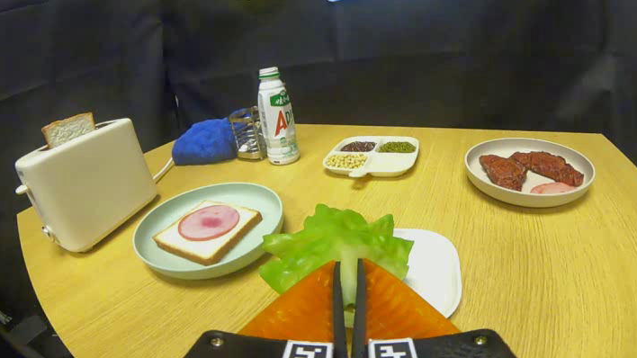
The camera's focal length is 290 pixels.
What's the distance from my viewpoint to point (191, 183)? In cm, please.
It's about 55.3 centimetres away.
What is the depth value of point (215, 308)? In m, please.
0.244 metres.
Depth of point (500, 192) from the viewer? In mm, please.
About 326 millimetres from the camera.
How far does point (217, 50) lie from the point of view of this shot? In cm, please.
I'd estimate 94.0 centimetres.
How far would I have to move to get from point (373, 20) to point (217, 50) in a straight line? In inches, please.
Around 24.4 inches.
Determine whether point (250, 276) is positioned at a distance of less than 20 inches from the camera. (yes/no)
yes
